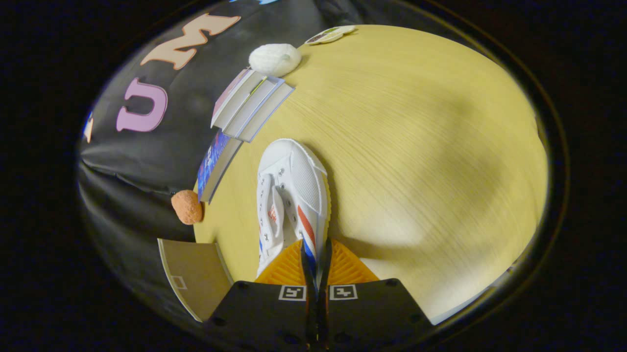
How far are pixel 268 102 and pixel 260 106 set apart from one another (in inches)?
0.70

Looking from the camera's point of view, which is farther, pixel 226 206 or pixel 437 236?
pixel 226 206

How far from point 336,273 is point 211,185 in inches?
17.14

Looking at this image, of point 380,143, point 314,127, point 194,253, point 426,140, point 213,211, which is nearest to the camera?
point 426,140

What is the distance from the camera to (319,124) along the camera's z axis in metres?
0.20

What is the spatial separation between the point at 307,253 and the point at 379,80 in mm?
238

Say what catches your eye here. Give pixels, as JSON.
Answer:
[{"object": "brown cardboard panel", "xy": [193, 274]}, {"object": "white fuzzy ball", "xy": [275, 59]}]

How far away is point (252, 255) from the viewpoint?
235mm

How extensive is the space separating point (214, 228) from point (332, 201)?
1.258 ft

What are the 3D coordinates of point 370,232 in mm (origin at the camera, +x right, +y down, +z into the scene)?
(48, 52, 134)

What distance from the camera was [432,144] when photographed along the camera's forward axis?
11.2 centimetres

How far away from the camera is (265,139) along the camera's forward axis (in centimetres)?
27.6

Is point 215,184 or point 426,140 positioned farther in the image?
point 215,184

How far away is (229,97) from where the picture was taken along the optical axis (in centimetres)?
24.8

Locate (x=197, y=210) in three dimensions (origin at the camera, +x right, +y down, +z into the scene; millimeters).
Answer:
(-407, 112, 430)

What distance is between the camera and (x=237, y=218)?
0.28m

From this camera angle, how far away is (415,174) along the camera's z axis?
0.12m

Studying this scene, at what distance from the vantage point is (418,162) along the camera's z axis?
0.392 ft
